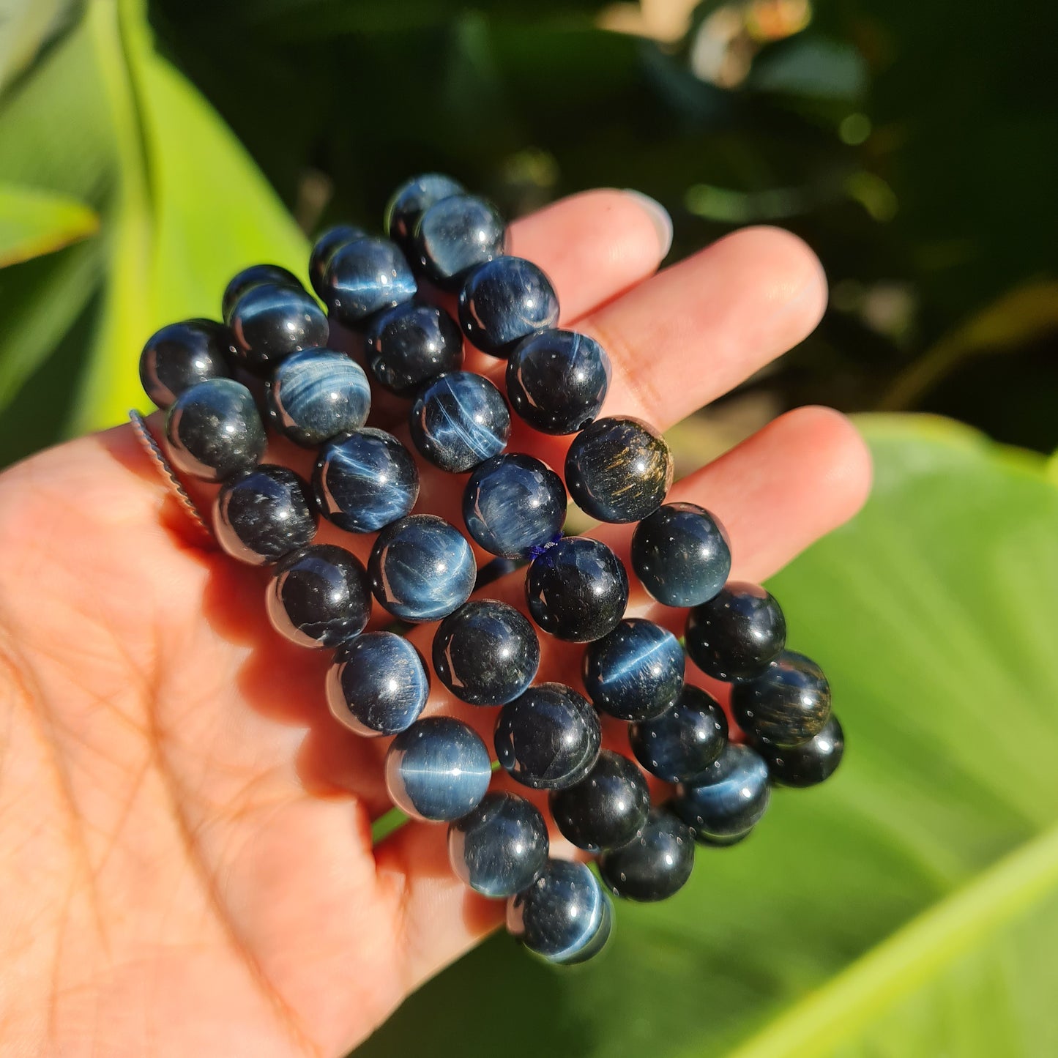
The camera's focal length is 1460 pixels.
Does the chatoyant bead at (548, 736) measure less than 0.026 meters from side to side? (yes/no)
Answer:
yes
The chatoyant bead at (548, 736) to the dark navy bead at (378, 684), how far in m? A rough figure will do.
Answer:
0.02
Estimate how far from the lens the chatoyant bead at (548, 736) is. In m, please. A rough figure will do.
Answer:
0.16
